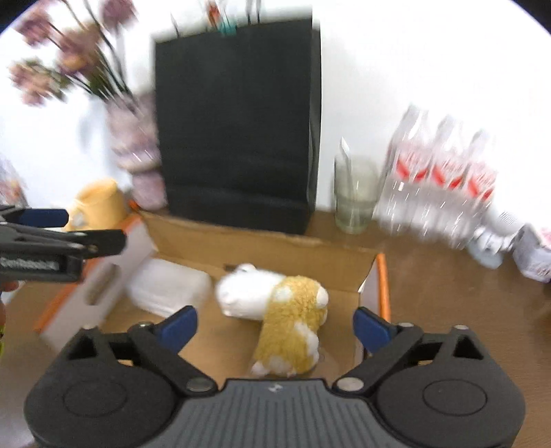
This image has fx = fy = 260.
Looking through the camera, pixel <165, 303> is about 26.2 centimetres away.
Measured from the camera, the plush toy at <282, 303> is 24.1 centimetres away.
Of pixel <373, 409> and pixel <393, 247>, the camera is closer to pixel <373, 409>.
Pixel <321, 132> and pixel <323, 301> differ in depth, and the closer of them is pixel <323, 301>.
